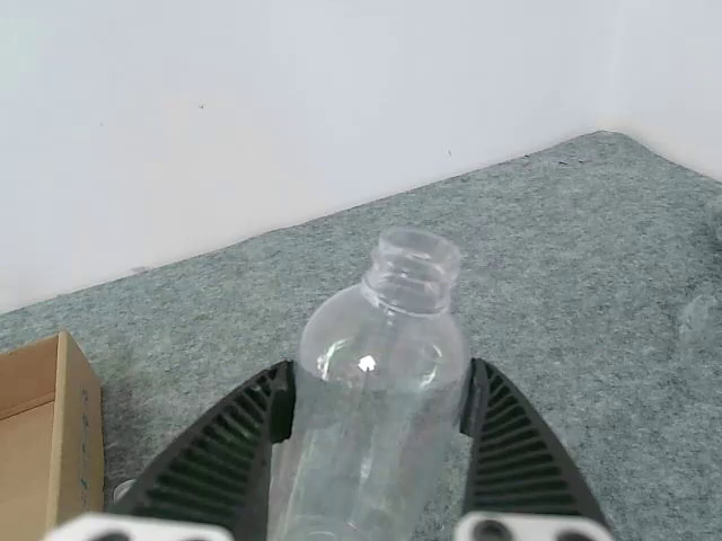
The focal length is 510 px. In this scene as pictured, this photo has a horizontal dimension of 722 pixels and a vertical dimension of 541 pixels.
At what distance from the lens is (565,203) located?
1.563 ft

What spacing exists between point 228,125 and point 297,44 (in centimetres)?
8.9

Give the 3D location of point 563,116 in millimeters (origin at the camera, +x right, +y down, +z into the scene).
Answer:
(211, -171, 563)

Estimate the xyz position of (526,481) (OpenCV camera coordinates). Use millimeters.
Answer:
(27, 36, 88)

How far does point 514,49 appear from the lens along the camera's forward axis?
0.499m

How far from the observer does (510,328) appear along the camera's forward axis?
35.8 cm

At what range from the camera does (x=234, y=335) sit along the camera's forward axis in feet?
1.263

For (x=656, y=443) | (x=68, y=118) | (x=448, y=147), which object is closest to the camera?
(x=656, y=443)

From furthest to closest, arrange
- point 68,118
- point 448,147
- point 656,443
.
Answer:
point 448,147, point 68,118, point 656,443

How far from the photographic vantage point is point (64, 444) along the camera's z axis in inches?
10.22

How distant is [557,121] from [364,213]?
24.5 cm

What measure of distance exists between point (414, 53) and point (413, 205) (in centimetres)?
14.0

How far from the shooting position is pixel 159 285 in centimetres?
45.1

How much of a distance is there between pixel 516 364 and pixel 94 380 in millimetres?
283

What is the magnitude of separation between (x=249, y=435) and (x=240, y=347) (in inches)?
11.21

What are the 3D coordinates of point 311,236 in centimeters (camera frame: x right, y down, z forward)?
(-5.7, -3.3, 48.3)

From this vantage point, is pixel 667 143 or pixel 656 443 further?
pixel 667 143

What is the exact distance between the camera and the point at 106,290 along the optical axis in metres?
0.456

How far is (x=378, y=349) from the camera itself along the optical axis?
0.123m

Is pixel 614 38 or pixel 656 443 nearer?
pixel 656 443

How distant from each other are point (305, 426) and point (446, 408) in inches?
1.40

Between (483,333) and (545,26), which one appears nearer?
(483,333)

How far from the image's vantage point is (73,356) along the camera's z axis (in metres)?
0.325
